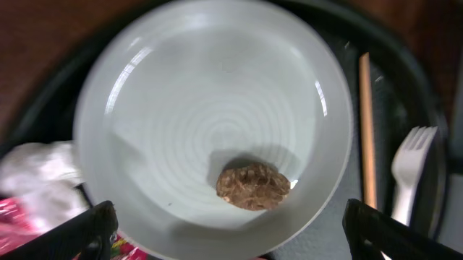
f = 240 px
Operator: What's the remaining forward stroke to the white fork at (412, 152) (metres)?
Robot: 0.107 m or so.
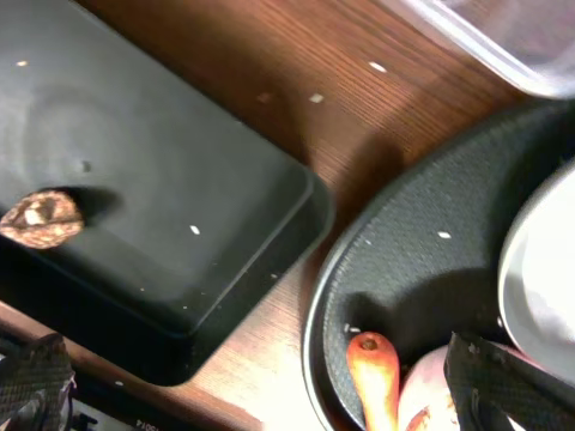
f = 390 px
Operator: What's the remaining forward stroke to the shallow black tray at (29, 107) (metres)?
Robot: 0.165 m or so.
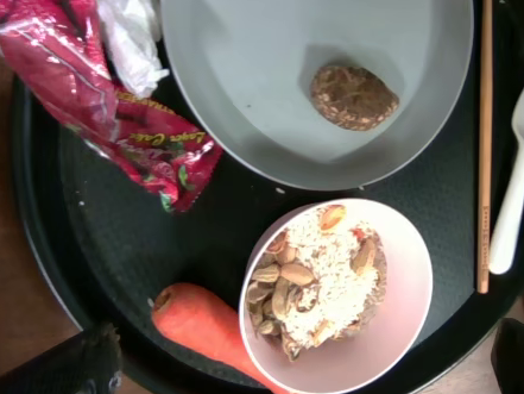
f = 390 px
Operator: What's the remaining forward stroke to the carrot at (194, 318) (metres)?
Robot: 0.089 m or so.
